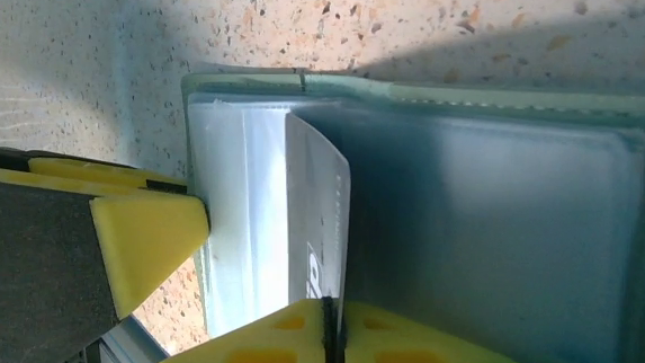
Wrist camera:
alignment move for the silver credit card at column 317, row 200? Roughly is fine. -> left: 4 mm and up: 12 mm
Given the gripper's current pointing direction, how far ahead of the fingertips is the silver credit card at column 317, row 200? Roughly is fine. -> 29 mm
